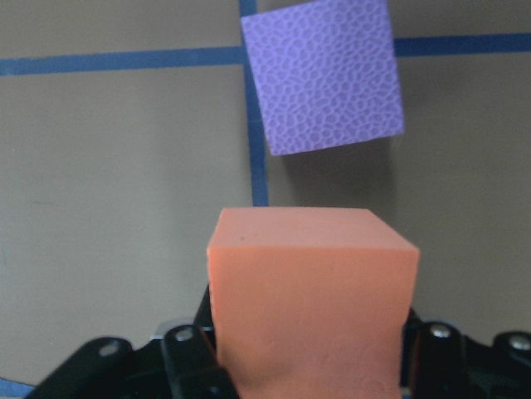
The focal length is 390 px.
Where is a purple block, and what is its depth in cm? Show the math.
Location: (321, 54)
Edge pixels: (256, 87), (395, 59)
Size in pixels = √((395 - 256)² + (87 - 59)²) = 142 px
True size ≈ 5.7 cm
Distance = focal length × true size / size in pixels = 390 × 5.7 / 142 = 15.7 cm
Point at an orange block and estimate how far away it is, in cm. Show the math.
Location: (312, 284)
Edge pixels: (211, 303), (410, 303)
Size in pixels = 410 - 211 = 199 px
True size ≈ 5.9 cm
Distance = focal length × true size / size in pixels = 390 × 5.9 / 199 = 11.6 cm
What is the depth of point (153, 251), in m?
0.258
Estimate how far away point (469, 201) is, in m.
0.234
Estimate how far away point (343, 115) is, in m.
0.163
